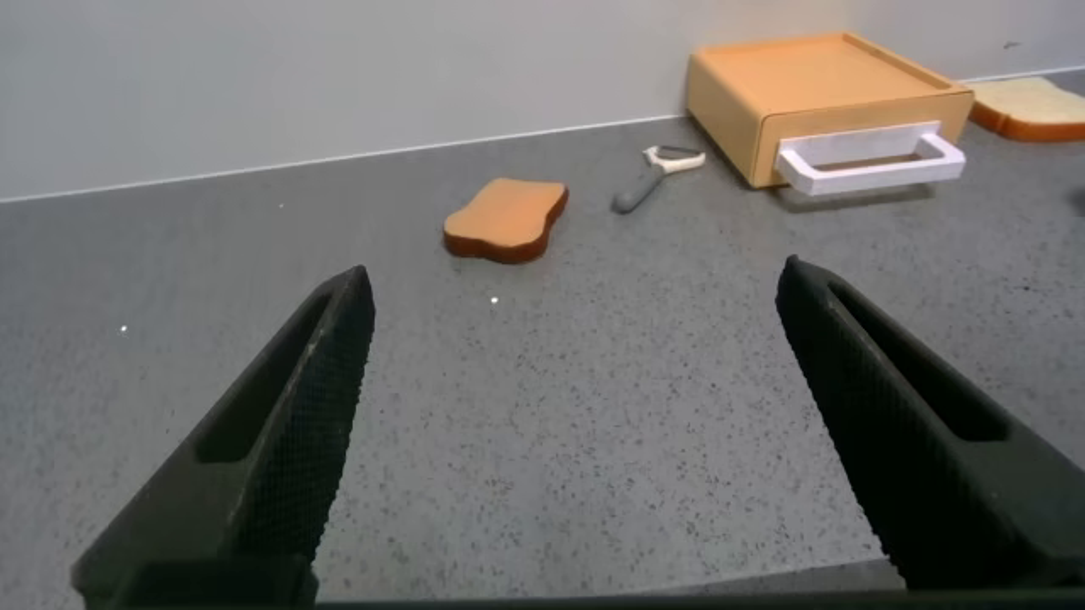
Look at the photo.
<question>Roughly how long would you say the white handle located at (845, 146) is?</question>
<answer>0.151 m.</answer>
